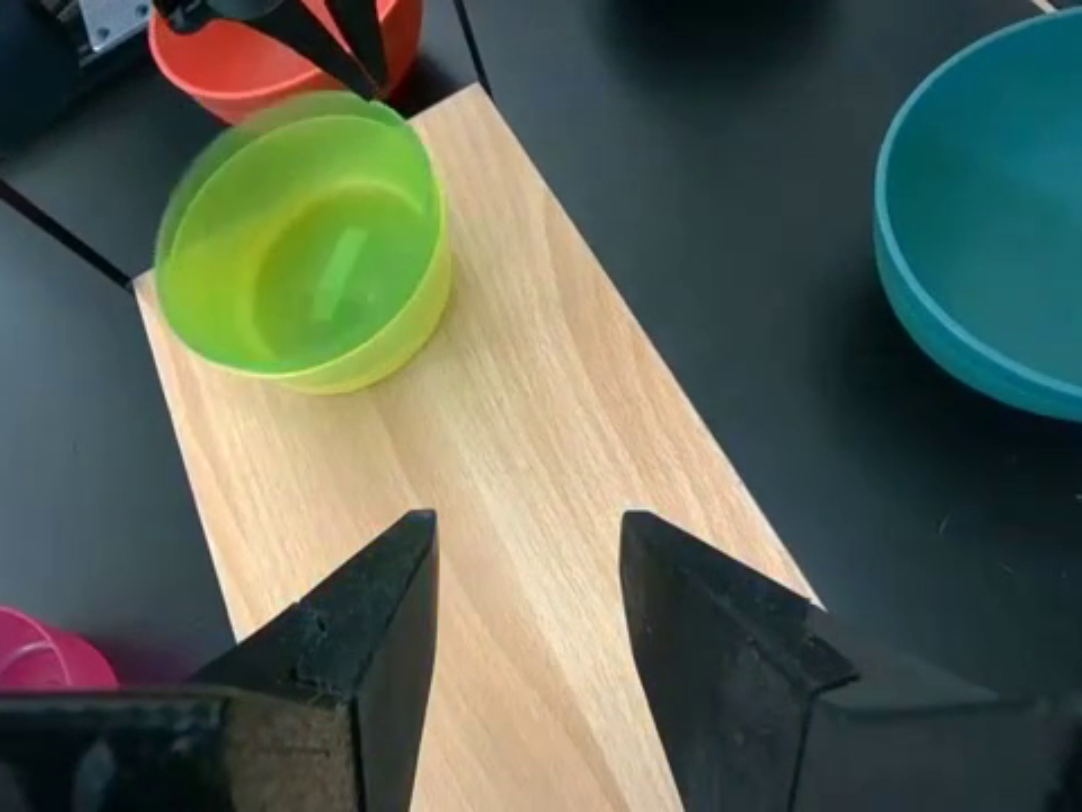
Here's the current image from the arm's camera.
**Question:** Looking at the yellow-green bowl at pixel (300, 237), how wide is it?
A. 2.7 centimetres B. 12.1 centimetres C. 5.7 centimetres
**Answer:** B. 12.1 centimetres

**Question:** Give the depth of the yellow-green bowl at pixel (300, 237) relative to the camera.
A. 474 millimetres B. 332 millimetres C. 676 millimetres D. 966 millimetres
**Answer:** B. 332 millimetres

